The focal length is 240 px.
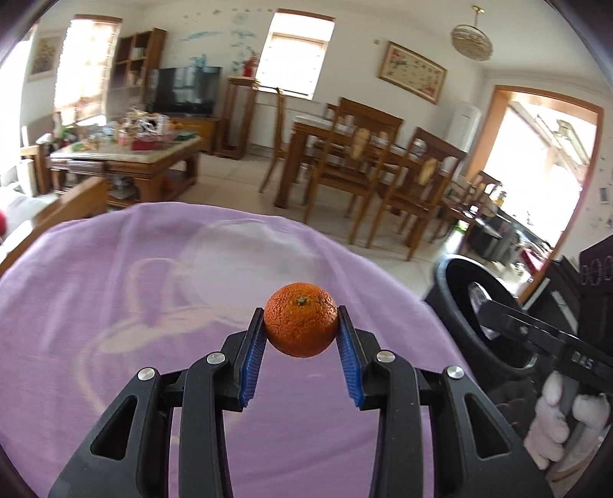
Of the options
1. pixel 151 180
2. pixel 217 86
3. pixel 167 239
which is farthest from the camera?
pixel 217 86

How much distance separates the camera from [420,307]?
0.890 feet

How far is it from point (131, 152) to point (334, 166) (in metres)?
1.526

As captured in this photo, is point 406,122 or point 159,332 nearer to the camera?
point 159,332

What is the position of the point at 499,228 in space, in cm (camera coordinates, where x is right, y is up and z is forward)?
(265.1, 37.9, 233.8)

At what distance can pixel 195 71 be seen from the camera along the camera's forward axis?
7.633ft

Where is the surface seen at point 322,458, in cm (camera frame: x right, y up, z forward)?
(1.5, -14.3, 12.2)

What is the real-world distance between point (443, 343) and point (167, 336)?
0.291 m

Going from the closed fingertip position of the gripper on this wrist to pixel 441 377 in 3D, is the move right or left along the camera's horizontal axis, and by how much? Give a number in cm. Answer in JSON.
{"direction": "right", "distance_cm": 5.1}

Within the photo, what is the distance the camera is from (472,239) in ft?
8.127

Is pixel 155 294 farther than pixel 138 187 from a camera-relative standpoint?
No

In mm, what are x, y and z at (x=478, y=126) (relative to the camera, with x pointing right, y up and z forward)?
(2773, 2039, 2490)

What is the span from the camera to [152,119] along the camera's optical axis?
153.1 centimetres

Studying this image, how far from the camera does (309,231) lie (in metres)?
0.341

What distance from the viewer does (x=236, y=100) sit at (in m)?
2.668

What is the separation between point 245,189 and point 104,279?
2.150m

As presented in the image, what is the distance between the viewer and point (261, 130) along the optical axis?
9.938 ft

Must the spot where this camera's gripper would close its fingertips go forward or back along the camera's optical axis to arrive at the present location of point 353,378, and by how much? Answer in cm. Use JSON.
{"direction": "back", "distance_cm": 5.4}

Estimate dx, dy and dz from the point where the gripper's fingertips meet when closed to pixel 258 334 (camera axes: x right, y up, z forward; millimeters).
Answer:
(-19, 0, -28)

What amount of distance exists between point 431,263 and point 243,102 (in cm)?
305.9

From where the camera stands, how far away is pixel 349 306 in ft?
0.812

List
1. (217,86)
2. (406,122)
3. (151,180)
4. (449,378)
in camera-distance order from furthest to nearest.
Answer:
(406,122), (217,86), (151,180), (449,378)

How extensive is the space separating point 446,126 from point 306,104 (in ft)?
7.254

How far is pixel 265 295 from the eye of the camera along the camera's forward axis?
236 mm

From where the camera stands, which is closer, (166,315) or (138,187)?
(166,315)

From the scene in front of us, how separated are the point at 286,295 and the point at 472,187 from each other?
328.2 centimetres

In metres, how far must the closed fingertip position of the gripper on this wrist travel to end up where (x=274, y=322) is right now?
0.024
